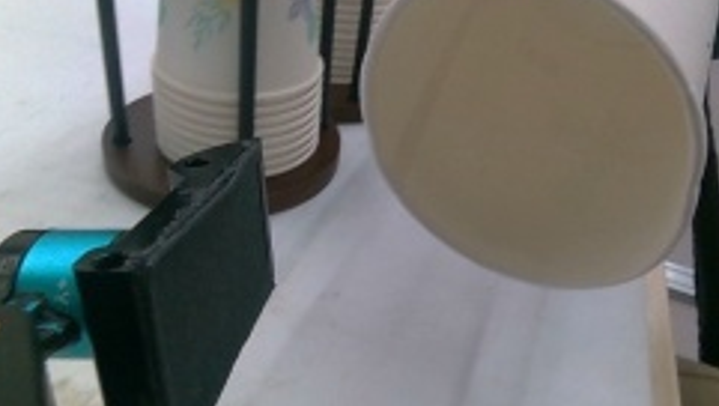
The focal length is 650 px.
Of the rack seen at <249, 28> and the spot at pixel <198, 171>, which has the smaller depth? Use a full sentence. Weighing the rack seen at <249, 28> against the spot at pixel <198, 171> for camera distance, the nearer is the spot at pixel <198, 171>.
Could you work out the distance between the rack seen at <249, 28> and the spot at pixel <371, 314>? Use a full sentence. The segment joining the rack seen at <249, 28> and the spot at pixel <371, 314> has a length of 0.114 meters.
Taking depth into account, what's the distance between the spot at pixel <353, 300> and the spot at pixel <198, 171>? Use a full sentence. In the real scene, the spot at pixel <353, 300> and the spot at pixel <198, 171> are separated by 0.160 meters, point to point.
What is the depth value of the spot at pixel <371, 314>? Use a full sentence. The depth at the spot at pixel <371, 314> is 0.246 meters.
